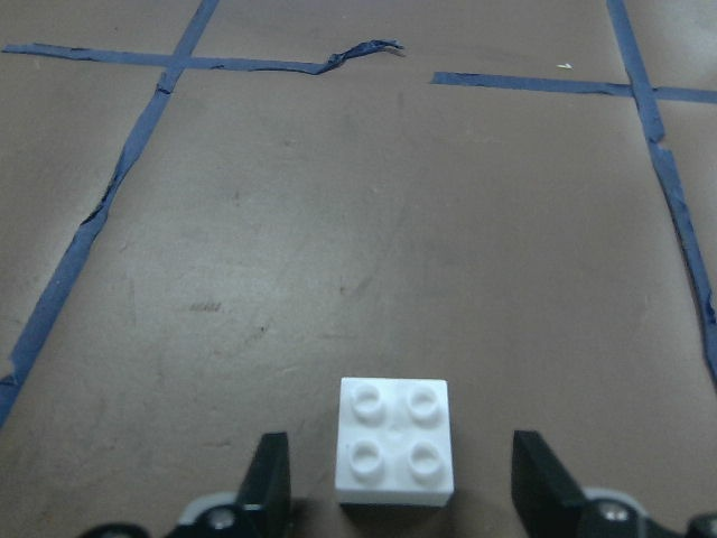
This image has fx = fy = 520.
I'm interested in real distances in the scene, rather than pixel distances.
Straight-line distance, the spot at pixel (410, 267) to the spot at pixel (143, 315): four inches.
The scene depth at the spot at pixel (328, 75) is eleven inches.
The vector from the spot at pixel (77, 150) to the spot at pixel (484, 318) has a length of eight inches.
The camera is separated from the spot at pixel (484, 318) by seven inches.
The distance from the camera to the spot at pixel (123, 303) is eight inches.
